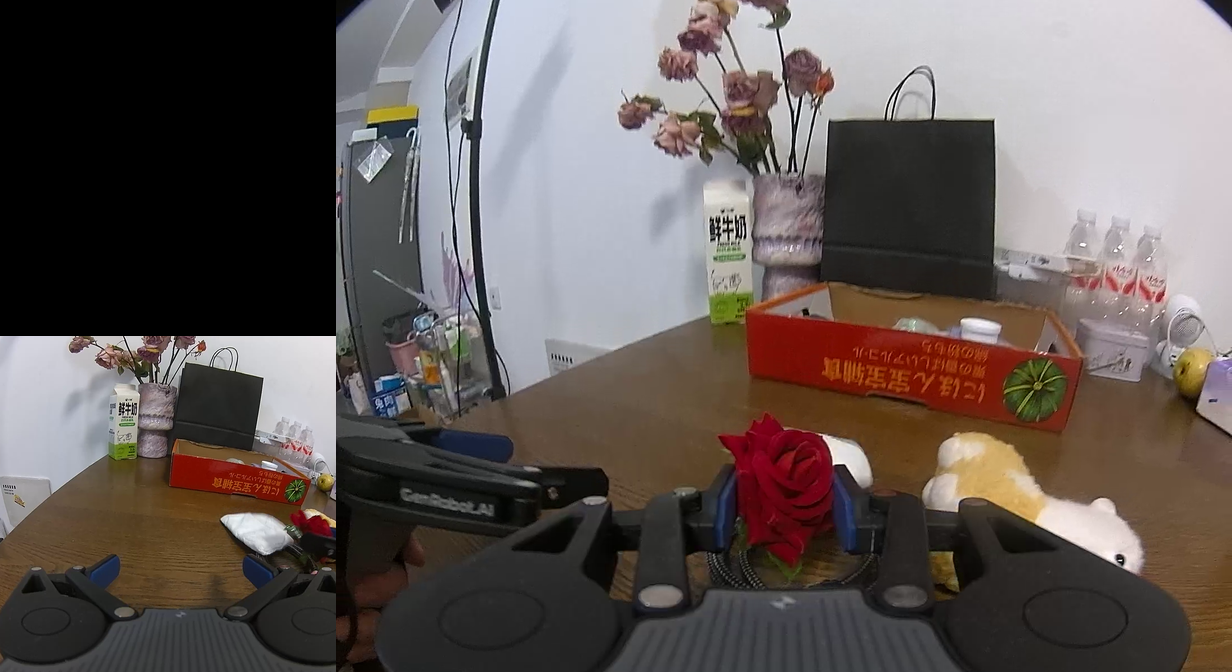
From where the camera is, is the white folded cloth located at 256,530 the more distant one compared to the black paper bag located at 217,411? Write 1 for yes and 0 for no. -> 0
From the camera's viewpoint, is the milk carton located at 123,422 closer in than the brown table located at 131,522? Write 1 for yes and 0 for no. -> 0
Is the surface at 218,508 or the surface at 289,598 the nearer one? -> The surface at 289,598.
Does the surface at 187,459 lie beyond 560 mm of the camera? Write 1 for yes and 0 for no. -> 0
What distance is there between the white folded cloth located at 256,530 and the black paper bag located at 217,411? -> 434 mm.
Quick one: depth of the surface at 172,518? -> 290 mm.
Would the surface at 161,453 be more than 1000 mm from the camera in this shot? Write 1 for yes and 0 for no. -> 0
